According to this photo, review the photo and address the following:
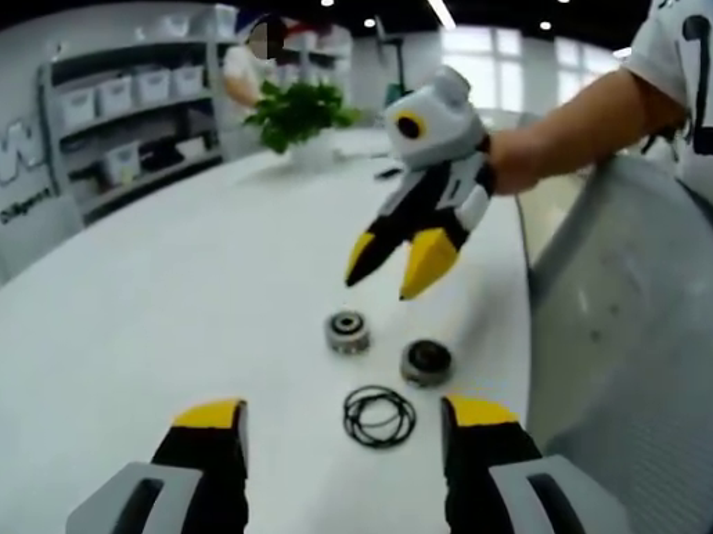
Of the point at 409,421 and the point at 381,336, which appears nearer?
the point at 409,421

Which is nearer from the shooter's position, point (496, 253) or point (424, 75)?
point (496, 253)

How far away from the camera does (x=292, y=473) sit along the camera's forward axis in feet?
0.52

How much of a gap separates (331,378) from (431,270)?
0.12 metres

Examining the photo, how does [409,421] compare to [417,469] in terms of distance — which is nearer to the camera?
[417,469]

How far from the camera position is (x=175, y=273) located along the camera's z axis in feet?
1.29

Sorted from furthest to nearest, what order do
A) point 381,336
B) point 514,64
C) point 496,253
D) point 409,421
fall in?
point 514,64
point 496,253
point 381,336
point 409,421

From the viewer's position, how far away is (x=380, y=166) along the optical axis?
87.1cm

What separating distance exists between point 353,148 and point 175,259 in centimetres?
94.4

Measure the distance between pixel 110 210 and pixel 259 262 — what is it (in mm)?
2335

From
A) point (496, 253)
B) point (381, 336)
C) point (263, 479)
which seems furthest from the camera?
point (496, 253)

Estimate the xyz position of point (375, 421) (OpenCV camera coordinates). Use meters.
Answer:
(0.016, 0.114, 0.196)

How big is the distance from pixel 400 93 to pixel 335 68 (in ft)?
8.34

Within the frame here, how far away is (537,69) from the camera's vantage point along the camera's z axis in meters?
3.25

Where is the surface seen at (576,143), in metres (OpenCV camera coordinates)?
(0.227, -0.125, 0.220)

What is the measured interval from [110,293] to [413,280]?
45.9 centimetres

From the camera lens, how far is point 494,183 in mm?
232

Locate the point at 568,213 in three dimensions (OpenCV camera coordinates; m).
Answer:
(0.265, -0.065, 0.294)

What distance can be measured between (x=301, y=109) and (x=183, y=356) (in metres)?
0.75

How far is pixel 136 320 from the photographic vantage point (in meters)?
0.30

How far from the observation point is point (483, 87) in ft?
12.66

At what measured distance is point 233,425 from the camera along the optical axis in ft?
0.27

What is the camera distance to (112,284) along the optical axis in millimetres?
376
